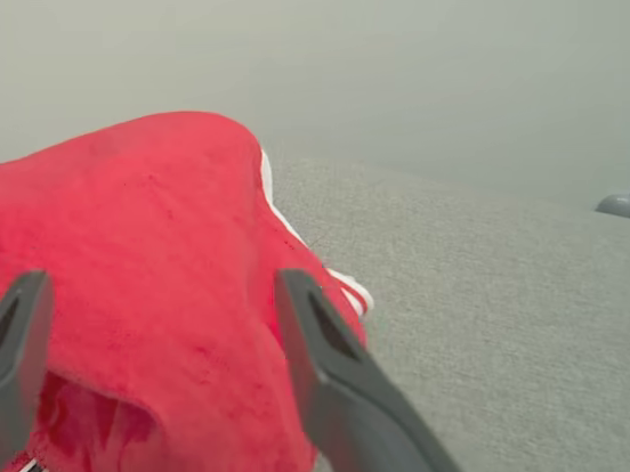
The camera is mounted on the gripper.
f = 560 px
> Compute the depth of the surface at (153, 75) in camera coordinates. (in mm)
760 millimeters
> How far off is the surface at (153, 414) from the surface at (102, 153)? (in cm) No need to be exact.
10 centimeters
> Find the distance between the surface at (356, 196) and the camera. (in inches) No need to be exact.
16 inches
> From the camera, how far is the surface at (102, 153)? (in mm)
188 millimeters
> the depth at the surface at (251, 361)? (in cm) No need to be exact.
14 centimeters
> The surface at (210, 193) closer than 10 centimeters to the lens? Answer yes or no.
No
